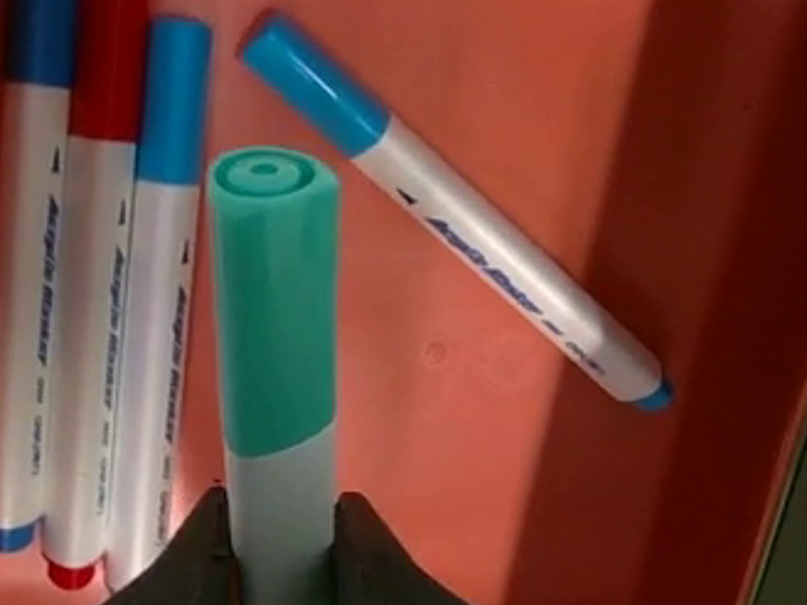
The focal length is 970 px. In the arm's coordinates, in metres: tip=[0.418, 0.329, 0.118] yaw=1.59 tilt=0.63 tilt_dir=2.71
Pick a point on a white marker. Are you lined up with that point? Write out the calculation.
White marker: at (180, 43)
Spot straight below the gripper: (196, 396)
Error right in the image: about -0.003 m
Error up in the image: about 0.070 m
Image right, in the arm's axes = (cos(yaw), sin(yaw)) = (cos(1.59), sin(1.59)) = (-0.019, 1.000)
Image up, in the arm's axes = (-sin(yaw), cos(yaw)) = (-1.000, -0.019)
Move = error right * image right + error up * image up = -0.003 * (-0.019, 1.000) + 0.070 * (-1.000, -0.019) = (-0.070, -0.004) m
Goal = tip + move = (0.418, 0.329) + (-0.070, -0.004) = (0.348, 0.325) m
Distance to move = sqrt((-0.070)^2 + (-0.004)^2) = 0.070 m
Lined up (within 0.02 m)? 0.070 >= 0.02, so no
